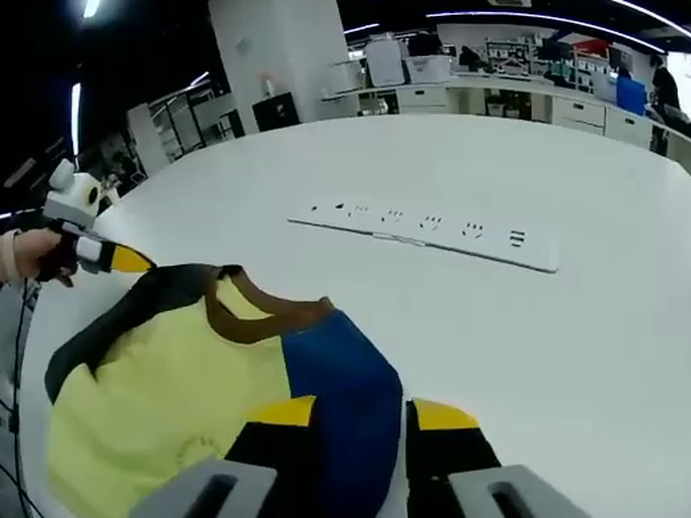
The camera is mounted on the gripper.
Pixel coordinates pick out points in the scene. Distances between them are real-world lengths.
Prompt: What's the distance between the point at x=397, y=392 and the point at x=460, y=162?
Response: 36.0 centimeters

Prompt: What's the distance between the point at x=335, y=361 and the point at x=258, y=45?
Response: 294.9 centimeters

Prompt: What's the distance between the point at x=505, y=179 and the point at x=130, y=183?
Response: 565.5 centimeters

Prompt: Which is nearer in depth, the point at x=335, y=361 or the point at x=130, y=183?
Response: The point at x=335, y=361

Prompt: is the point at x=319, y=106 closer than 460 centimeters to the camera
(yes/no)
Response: Yes

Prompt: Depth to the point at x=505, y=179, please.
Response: 31.2 centimeters

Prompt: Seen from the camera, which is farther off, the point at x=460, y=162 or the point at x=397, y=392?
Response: The point at x=460, y=162

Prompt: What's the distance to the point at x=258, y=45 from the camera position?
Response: 202.3 centimeters

